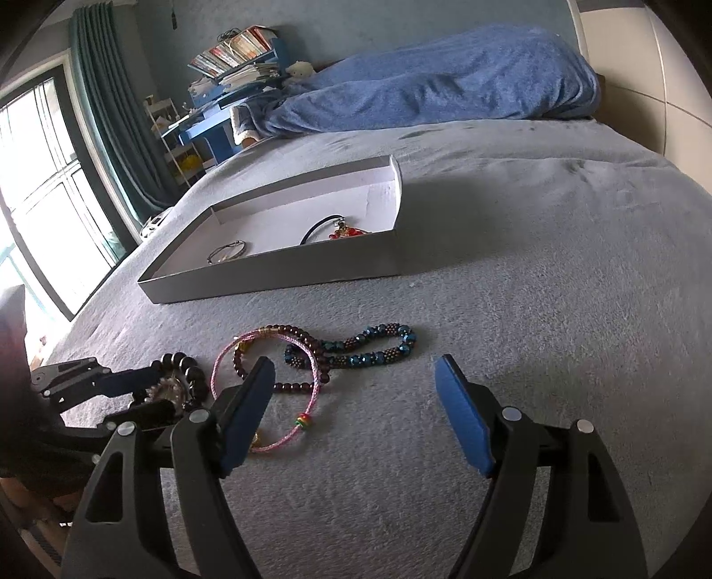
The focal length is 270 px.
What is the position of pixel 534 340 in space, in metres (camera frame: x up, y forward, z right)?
(-0.027, 0.124, 0.099)

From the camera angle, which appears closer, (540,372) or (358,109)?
(540,372)

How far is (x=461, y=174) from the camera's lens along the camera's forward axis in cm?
31.5

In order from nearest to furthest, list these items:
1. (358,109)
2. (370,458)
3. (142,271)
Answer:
(370,458) → (142,271) → (358,109)

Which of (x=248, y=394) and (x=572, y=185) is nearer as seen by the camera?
(x=248, y=394)

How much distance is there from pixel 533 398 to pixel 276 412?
133mm

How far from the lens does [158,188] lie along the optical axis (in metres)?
1.596

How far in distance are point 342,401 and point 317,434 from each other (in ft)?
0.071

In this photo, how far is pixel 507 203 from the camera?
235 mm

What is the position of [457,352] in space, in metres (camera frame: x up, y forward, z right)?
(-0.032, 0.136, 0.056)

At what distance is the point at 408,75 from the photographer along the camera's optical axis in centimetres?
71.1

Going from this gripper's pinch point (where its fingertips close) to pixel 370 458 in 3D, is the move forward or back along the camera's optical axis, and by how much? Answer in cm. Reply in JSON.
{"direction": "back", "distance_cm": 2.3}

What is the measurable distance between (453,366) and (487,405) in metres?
0.026

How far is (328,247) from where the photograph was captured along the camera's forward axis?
18.4cm

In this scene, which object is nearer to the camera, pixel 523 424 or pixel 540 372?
pixel 523 424

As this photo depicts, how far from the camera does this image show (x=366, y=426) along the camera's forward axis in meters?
0.119

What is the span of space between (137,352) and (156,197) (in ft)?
6.630

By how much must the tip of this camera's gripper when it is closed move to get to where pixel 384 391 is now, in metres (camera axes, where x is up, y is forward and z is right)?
(-0.013, 0.002, 0.015)

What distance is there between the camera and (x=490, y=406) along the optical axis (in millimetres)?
75

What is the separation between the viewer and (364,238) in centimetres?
17.5

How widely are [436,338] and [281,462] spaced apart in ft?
0.347

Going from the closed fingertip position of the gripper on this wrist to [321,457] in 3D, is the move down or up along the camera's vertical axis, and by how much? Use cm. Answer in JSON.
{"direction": "down", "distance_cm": 4.1}

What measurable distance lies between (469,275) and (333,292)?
0.098 m

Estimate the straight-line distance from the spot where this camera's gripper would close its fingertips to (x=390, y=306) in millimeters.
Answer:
59

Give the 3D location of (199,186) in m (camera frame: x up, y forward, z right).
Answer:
(0.298, 0.645, -0.432)

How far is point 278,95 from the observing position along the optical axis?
39.24 inches

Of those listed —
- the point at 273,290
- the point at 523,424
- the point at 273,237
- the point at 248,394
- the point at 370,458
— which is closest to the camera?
the point at 523,424
